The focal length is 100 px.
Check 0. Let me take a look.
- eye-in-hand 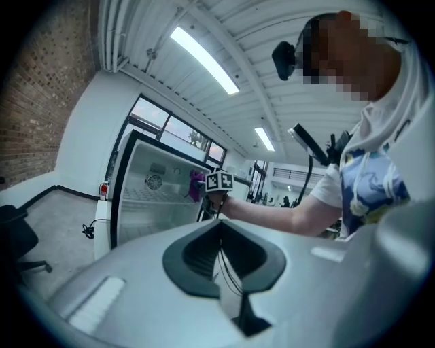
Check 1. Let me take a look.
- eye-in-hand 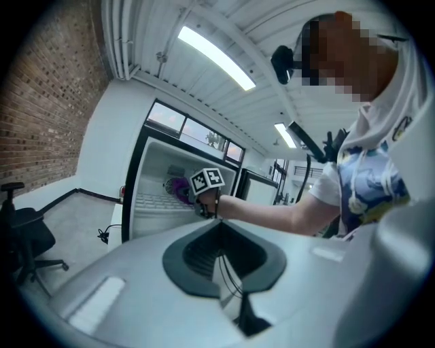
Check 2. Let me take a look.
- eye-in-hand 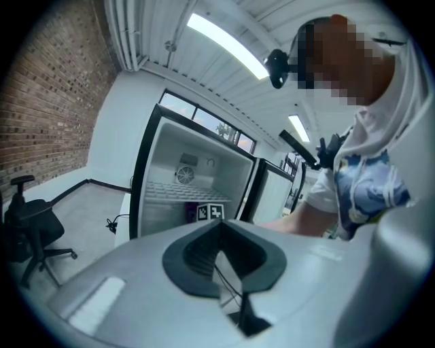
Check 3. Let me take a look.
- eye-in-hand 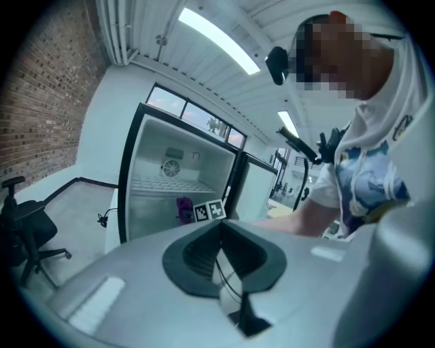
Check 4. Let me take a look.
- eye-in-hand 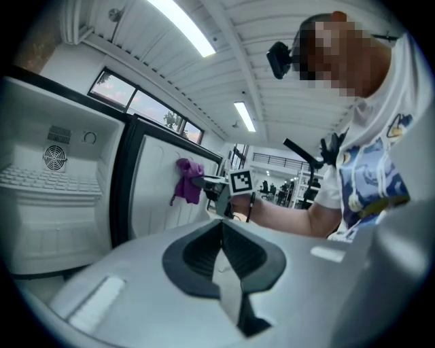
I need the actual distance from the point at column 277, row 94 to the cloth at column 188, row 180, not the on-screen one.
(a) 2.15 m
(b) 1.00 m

(a)

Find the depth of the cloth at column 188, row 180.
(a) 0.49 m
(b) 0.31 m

(b)

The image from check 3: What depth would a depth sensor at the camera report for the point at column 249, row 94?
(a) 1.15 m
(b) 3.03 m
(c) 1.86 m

(c)

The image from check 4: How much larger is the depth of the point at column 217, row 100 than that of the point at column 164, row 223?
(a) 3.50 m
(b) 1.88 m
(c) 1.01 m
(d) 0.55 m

(b)

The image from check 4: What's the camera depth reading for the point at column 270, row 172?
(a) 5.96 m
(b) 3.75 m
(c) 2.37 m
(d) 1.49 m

(b)

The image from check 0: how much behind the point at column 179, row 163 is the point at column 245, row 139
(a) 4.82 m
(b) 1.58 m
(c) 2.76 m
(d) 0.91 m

(c)

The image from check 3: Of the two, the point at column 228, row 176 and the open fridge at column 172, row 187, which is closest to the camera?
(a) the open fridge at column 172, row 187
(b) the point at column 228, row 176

(a)

